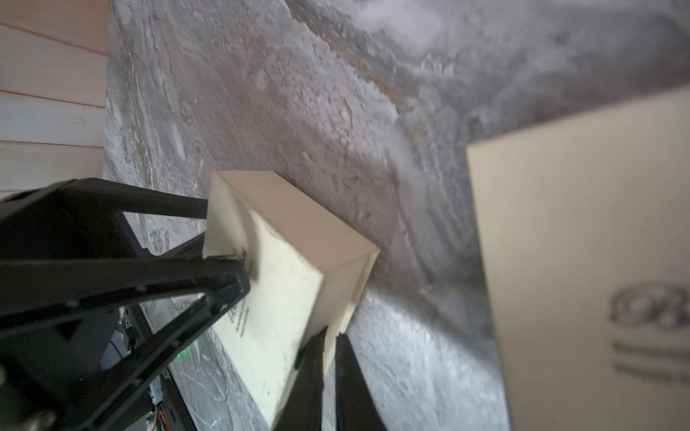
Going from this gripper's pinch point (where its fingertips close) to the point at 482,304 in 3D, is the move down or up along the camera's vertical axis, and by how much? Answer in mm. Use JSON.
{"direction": "up", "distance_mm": 19}

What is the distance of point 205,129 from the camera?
0.179 m

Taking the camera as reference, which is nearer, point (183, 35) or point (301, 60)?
point (301, 60)

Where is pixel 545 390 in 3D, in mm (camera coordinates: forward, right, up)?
(53, 47, -36)

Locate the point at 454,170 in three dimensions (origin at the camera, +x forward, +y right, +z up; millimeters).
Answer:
(89, 45, 15)

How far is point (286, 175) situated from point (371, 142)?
0.179 ft

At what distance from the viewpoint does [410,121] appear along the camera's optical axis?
0.095 meters

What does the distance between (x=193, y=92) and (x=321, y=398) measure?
203 millimetres

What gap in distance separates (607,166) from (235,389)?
253 mm

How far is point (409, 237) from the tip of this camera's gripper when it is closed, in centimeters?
5.2

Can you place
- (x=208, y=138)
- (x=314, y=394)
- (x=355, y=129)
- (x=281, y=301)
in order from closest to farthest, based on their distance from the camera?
(x=314, y=394) < (x=281, y=301) < (x=355, y=129) < (x=208, y=138)

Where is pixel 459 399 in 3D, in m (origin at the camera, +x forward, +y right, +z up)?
(0.098, 0.052, -0.071)

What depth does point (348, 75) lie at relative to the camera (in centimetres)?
10.8

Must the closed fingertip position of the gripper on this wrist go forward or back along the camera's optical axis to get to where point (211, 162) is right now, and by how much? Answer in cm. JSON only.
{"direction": "forward", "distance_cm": 8.4}

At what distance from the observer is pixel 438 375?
0.333 feet

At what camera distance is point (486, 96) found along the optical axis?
0.080 metres

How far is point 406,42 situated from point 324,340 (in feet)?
0.364

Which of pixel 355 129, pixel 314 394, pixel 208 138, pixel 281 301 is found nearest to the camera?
pixel 314 394

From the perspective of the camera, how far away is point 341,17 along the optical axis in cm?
10.6

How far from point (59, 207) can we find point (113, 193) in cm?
1.7

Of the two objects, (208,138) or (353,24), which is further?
(208,138)

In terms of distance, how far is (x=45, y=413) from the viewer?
0.067 m

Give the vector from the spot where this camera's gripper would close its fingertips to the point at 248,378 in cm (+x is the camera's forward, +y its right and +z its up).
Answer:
(1.3, -3.8, -1.9)

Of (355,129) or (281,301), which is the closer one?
(281,301)

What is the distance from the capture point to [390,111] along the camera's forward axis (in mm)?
99

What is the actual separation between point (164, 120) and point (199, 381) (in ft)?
0.781

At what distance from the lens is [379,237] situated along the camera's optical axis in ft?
0.357
